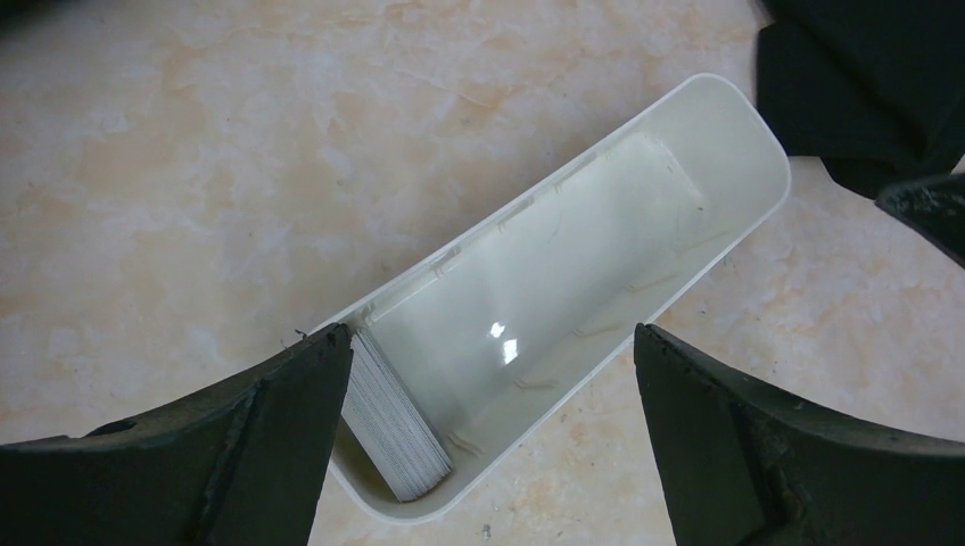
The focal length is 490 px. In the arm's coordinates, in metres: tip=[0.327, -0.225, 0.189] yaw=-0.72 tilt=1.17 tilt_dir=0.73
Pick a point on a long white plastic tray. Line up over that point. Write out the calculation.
Long white plastic tray: pixel (501, 323)
Going straight down, the gripper lands at: (414, 376)
Error right in the image ≈ 0.055 m
Error up in the image ≈ 0.035 m
Image right, in the arm's axes = (cos(yaw), sin(yaw)) = (cos(-0.72), sin(-0.72)) = (0.752, -0.659)
Image up, in the arm's axes = (-sin(yaw), cos(yaw)) = (0.659, 0.752)
Move = error right * image right + error up * image up = 0.055 * (0.752, -0.659) + 0.035 * (0.659, 0.752) = (0.064, -0.010) m
Goal = tip + move = (0.327, -0.225) + (0.064, -0.010) = (0.391, -0.235) m
Length of the move = sqrt(0.064^2 + (-0.010)^2) = 0.065 m
Lined up before the move (within 0.02 m)? 0.065 >= 0.02, so no
